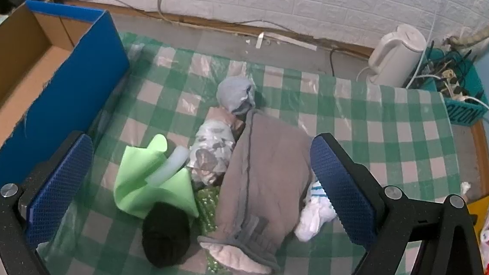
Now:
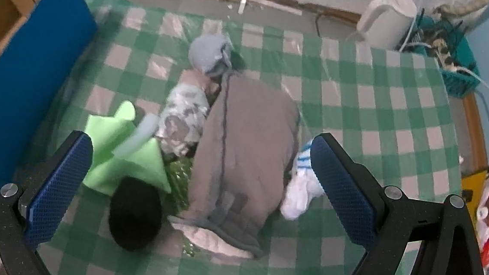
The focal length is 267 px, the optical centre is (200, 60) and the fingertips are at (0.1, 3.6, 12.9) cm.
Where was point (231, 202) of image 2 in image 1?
[255, 225]
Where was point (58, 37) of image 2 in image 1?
[96, 73]
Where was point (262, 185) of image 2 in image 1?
[280, 210]
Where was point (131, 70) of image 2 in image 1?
[162, 106]
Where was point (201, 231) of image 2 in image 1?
[226, 250]
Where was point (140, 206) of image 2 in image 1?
[170, 228]
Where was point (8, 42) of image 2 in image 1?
[51, 77]
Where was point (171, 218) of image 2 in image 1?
[201, 238]
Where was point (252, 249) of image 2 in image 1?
[271, 265]
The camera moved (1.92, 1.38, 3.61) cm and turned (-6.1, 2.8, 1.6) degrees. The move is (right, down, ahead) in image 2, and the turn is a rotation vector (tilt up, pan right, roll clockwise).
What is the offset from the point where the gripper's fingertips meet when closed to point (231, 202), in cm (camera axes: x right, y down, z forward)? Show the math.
In image 1: (255, 225)
Lens distortion: too large to triangulate
Depth ≈ 19.8 cm
Right of the camera ≈ 2.5 cm
Down from the camera ≈ 11.8 cm
Offset = (right, down, depth) - fingertips = (2.5, 11.8, 19.8) - (0.1, 3.6, 12.9) = (2.4, 8.2, 6.9) cm
If I closed now, would that point be between the fingertips? no
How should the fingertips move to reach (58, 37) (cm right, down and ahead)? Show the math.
In image 1: (96, 73)
Lens distortion: too large to triangulate
Depth ≈ 30.0 cm
Right of the camera ≈ -17.8 cm
Down from the camera ≈ -2.9 cm
Offset = (right, down, depth) - fingertips = (-17.8, -2.9, 30.0) - (0.1, 3.6, 12.9) = (-17.9, -6.5, 17.1) cm
If I closed now, would that point be between the fingertips? no
